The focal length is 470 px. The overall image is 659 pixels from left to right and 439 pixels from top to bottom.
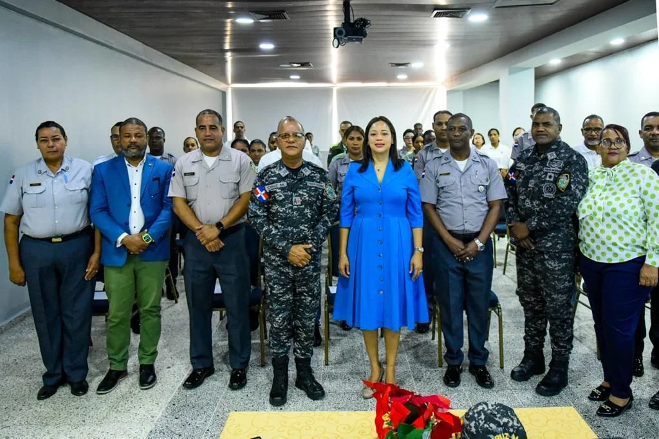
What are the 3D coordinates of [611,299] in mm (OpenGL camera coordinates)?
(1532, -438, -2566)

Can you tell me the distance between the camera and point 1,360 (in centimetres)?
354

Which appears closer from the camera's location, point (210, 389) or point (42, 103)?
point (210, 389)

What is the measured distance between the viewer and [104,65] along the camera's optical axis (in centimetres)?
619

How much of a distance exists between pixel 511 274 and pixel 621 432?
11.1 ft

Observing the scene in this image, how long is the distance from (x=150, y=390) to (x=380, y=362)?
5.07 feet

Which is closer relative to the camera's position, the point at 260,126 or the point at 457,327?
the point at 457,327

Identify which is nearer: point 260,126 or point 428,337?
point 428,337

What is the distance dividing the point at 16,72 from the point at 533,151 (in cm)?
456

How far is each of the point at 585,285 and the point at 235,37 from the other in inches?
235

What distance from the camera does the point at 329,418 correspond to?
1.86 metres

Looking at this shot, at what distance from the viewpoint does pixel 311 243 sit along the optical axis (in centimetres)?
279

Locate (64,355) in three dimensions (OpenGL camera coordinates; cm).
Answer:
(-170, -88, -303)

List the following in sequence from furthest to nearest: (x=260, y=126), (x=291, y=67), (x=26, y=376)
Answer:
(x=260, y=126)
(x=291, y=67)
(x=26, y=376)

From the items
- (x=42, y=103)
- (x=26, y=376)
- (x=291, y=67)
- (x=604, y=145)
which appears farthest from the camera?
(x=291, y=67)

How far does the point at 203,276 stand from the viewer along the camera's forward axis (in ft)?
9.87

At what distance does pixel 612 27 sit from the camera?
606 cm

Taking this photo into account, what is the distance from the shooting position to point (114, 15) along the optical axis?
5613 mm

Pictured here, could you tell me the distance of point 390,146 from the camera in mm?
2822

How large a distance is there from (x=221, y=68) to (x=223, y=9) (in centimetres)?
455

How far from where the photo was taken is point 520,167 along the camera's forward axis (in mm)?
2986

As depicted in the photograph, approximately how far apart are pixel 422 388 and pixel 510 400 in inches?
20.6

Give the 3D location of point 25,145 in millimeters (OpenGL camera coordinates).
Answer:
(-2908, 708, -4512)
